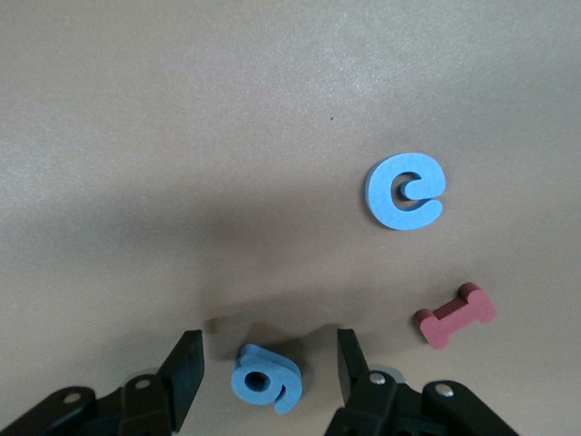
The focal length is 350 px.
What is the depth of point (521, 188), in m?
0.15
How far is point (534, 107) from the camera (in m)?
0.14
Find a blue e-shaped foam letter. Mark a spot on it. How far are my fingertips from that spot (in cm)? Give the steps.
Where the fingertips would meet: at (269, 347), depth ≈ 16.4 cm
Blue e-shaped foam letter: at (428, 183), depth ≈ 14.0 cm
Ahead = object depth − fingertip depth = 14.0 − 16.4 = -2.4 cm
Right of the fingertips ≈ 6.5 cm
Down from the fingertips ≈ -7.4 cm
Straight-line distance = √(ahead² + right² + down²) = √((-2.4)² + 6.5² + (-7.4)²) = 10.1 cm
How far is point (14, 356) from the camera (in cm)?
16.2
